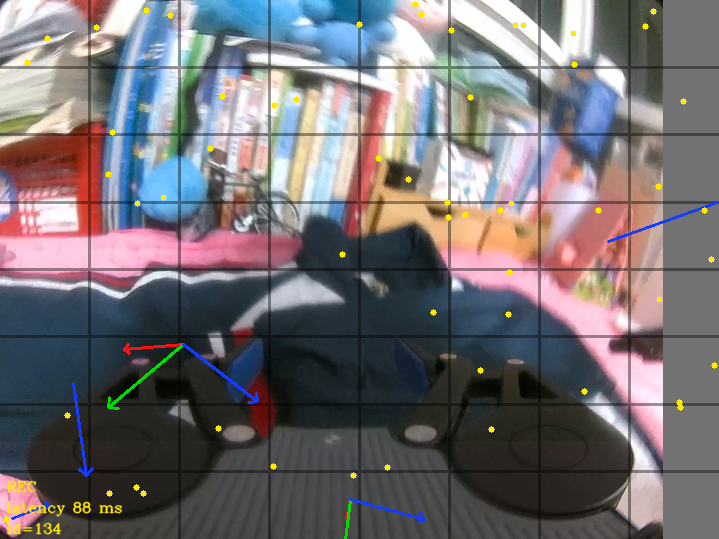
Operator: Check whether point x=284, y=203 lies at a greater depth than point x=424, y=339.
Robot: yes
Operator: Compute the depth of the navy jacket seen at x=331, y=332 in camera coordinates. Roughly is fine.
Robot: It's roughly 22 cm from the lens.
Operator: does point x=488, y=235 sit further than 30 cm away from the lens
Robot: yes
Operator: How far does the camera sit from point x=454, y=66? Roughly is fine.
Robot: Approximately 47 cm.
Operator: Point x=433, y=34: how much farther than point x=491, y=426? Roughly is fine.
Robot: About 38 cm.
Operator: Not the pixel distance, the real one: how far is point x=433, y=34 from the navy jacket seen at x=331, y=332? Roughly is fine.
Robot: Best guess: 57 cm.
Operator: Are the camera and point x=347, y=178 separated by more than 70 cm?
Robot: no
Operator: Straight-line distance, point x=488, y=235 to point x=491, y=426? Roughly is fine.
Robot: About 55 cm, straight-line.
